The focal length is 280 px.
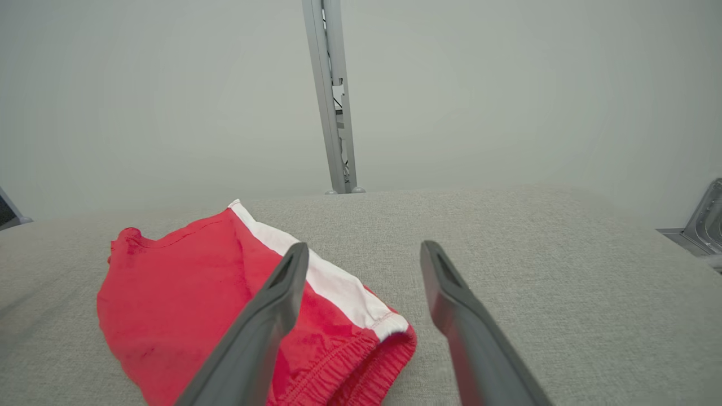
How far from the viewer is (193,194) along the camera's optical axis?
746mm

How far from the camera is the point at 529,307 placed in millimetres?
220

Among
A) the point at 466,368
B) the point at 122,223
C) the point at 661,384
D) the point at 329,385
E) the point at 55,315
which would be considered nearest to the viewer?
the point at 466,368

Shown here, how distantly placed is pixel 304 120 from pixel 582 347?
2.070ft

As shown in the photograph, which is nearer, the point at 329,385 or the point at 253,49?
the point at 329,385

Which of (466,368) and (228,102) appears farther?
(228,102)

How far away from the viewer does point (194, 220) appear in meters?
0.389

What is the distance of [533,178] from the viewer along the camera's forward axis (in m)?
0.708

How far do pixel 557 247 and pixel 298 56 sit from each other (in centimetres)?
58.2

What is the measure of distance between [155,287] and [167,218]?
19.8 cm

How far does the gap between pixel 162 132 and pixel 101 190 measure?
0.276 m

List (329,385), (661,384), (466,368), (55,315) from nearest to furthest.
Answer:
1. (466,368)
2. (329,385)
3. (661,384)
4. (55,315)

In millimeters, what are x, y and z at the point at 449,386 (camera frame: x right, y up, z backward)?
(56, -102, -172)

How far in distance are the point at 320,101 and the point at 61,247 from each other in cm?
51.4

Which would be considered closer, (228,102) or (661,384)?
(661,384)

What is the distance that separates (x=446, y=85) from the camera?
60.3 centimetres

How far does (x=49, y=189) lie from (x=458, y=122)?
43.75 inches

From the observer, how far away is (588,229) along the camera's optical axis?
0.309 meters

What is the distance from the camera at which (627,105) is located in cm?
59.7

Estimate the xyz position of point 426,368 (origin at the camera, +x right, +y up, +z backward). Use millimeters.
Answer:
(44, -96, -183)

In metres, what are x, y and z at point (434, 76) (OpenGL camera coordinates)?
(0.160, 0.318, -0.595)

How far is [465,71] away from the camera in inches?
23.12

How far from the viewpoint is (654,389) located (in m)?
0.160
